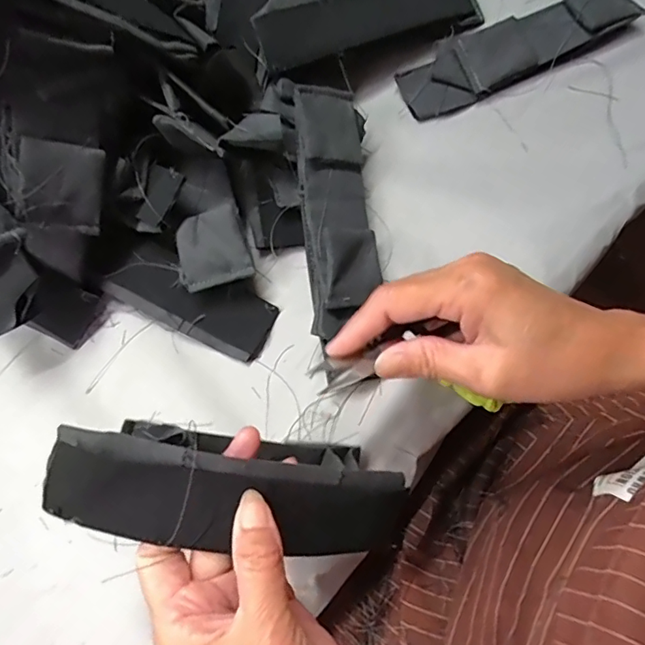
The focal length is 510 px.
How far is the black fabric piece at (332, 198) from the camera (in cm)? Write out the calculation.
Opposite edges: (308, 86), (331, 339)
Actual size ≈ 17.2 cm
Size in the image = √((331 - 308)² + (339 - 86)²) = 254 px
Depth = focal length × actual size / size in the image = 510 × 17.2 / 254 = 34.5 cm
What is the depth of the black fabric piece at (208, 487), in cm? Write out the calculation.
Opposite edges: (46, 471), (400, 514)
Actual size ≈ 17.4 cm
Size in the image = √((400 - 46)² + (514 - 471)²) = 357 px
Depth = focal length × actual size / size in the image = 510 × 17.4 / 357 = 24.9 cm
